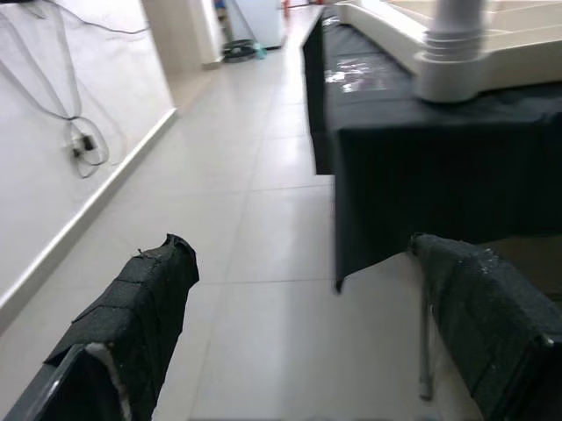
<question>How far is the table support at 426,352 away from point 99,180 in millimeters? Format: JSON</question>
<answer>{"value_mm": 1406}</answer>
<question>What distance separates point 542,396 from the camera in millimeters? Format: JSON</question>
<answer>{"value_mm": 65}</answer>
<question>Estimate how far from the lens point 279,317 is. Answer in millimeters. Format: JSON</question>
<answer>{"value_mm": 993}</answer>
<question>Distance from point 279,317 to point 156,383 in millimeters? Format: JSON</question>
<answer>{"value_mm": 951}</answer>
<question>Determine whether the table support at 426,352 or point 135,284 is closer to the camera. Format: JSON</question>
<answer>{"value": "point 135,284"}</answer>
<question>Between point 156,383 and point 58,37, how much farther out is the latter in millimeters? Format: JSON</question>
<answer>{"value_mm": 1279}</answer>
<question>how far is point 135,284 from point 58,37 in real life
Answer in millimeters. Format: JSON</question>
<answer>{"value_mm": 1649}</answer>
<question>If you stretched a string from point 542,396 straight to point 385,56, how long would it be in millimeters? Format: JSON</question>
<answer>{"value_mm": 493}</answer>
